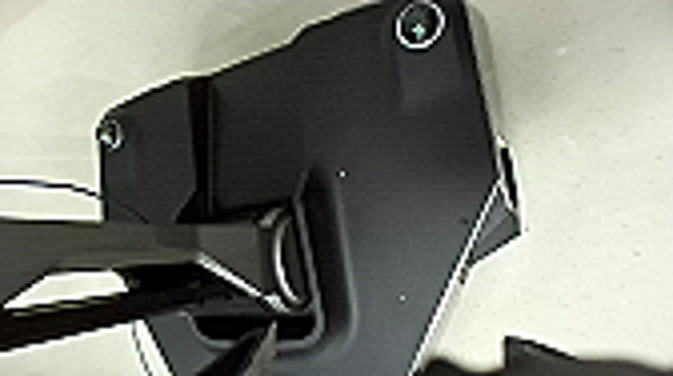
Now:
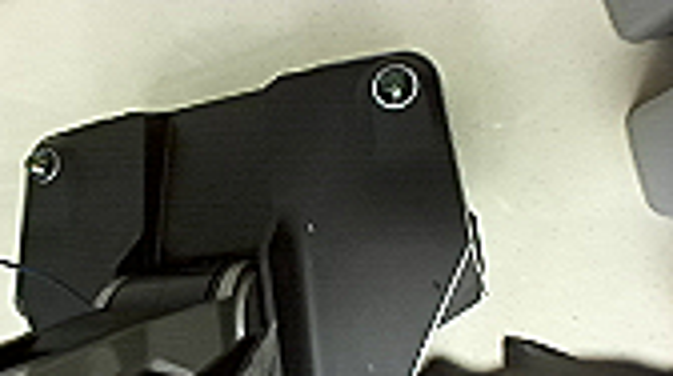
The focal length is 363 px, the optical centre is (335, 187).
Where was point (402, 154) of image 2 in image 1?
[428, 93]
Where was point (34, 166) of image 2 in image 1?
[102, 137]
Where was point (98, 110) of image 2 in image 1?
[150, 79]
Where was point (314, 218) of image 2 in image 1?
[345, 165]
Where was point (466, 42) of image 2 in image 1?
out of view
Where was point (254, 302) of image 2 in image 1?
[290, 241]
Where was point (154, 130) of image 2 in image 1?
[197, 94]
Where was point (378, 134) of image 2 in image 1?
[403, 74]
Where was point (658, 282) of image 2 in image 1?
out of view
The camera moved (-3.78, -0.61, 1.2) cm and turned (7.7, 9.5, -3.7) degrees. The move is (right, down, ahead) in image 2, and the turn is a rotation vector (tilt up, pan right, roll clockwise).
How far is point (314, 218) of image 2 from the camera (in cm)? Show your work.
Same point in image 1: (345, 165)
Lens distortion: small
Without the rotation = (345, 165) rotated by (-7.7, -9.5, 3.7) degrees = (284, 213)
Parallax in x = 284 − 314 = -30 px
Pixels from centre = 284 − 335 = -51 px
Depth = (focal length × move right − pixels from centre × move ahead) / parallax = (363 × (-3.78) − (-51) × 1.2) / (-30) = (-1372.14 − (-61.2)) / (-30) = -1310.94 / (-30) = 43.7 cm
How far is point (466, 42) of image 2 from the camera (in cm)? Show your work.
Same point in image 1: out of view, so can't triangulate
Estimated depth ≈ 69.1 cm
